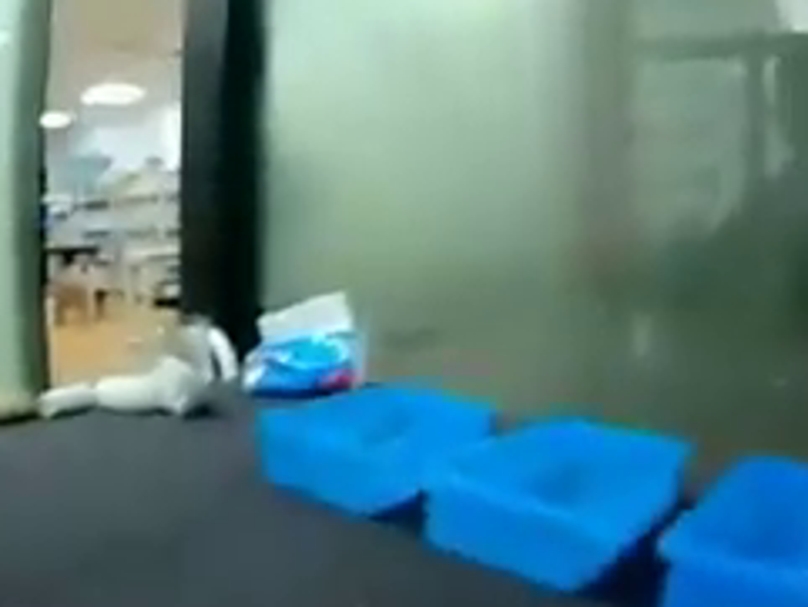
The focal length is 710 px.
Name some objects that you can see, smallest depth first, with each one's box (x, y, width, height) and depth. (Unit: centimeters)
- blue plastic bin: [426, 419, 268, 171], 37.1 cm
- blue plastic bin: [258, 386, 235, 130], 47.2 cm

